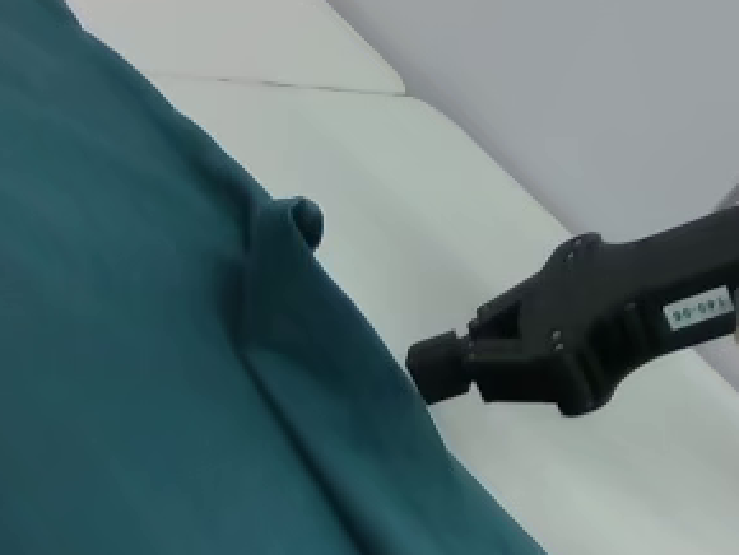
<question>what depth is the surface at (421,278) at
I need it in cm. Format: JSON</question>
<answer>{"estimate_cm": 69.0}</answer>
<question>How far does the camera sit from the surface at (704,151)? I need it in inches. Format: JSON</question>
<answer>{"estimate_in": 33.5}</answer>
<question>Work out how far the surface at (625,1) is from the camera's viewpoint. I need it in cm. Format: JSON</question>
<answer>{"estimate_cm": 86.4}</answer>
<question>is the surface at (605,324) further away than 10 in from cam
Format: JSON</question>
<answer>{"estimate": true}</answer>
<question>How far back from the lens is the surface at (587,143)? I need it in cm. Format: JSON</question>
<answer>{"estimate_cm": 88.3}</answer>
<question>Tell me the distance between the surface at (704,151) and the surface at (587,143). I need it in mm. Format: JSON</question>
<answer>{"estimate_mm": 67}</answer>
